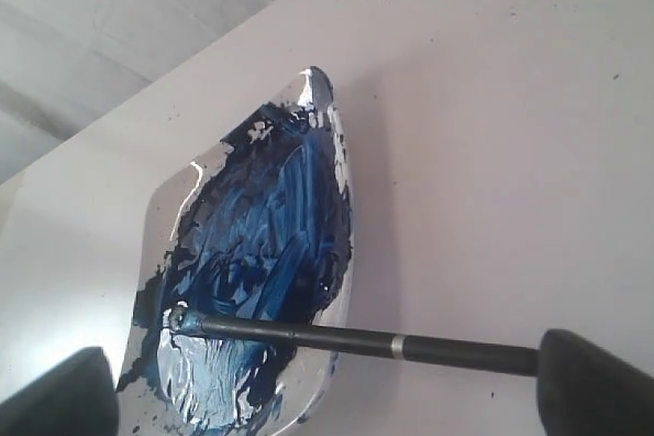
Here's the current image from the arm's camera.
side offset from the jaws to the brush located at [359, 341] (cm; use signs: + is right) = 1.8
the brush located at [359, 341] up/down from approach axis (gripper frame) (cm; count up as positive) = -4.2
